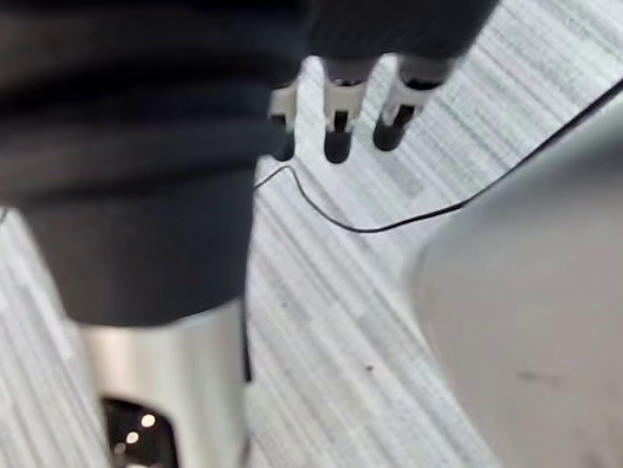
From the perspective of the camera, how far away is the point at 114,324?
65mm

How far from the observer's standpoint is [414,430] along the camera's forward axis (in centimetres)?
58.1

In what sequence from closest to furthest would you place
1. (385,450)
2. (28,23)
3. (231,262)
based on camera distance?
(28,23)
(231,262)
(385,450)

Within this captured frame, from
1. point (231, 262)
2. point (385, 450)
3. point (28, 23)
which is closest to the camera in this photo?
point (28, 23)

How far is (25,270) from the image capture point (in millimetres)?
894

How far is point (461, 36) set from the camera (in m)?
0.07

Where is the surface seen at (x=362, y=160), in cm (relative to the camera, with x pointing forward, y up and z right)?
(66.7, 13.5, 9.3)

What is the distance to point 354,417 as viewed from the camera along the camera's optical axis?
2.002 feet

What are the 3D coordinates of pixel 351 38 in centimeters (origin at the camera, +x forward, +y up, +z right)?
(6.4, 3.4, 0.7)

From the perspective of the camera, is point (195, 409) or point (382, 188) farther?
point (382, 188)

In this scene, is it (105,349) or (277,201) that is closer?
(105,349)

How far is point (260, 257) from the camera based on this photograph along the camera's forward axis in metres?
0.70

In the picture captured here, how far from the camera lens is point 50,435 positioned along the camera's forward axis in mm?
815

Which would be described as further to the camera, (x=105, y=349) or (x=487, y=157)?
(x=487, y=157)

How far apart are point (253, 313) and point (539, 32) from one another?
0.69 metres

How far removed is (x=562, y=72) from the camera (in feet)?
1.93

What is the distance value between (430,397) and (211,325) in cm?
60.7

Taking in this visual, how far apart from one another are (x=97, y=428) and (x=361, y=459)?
0.61 metres

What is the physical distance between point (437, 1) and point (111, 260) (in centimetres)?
7.2

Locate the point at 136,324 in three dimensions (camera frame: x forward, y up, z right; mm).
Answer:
(65, -17, -33)

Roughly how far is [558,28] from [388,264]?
458 mm

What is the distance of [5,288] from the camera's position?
2.986 ft

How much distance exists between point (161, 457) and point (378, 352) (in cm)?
59.0
